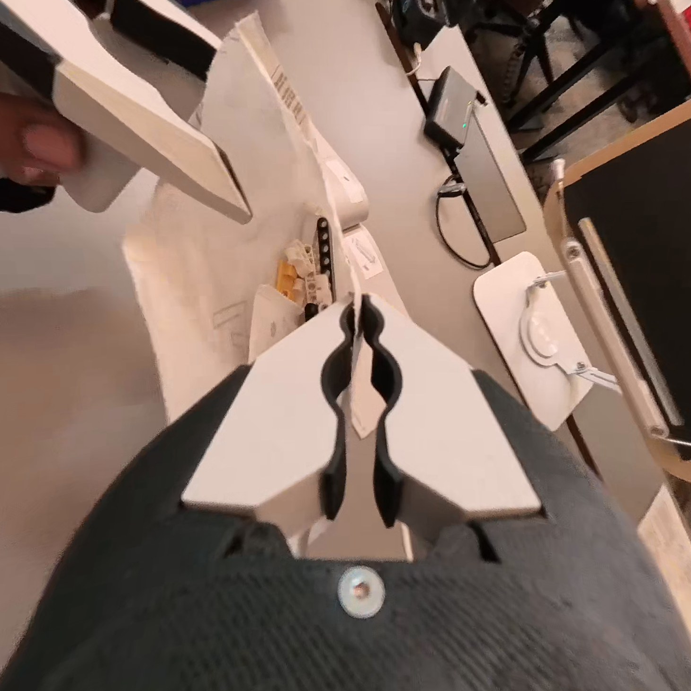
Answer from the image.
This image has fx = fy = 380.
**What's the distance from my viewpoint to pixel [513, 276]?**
around 522 mm

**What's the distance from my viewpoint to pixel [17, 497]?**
around 248 mm

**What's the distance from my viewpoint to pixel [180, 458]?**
around 74 mm

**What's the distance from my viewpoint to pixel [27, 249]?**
around 274 mm

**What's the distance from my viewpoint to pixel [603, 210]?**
around 337 mm

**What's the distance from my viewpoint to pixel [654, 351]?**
around 344 mm

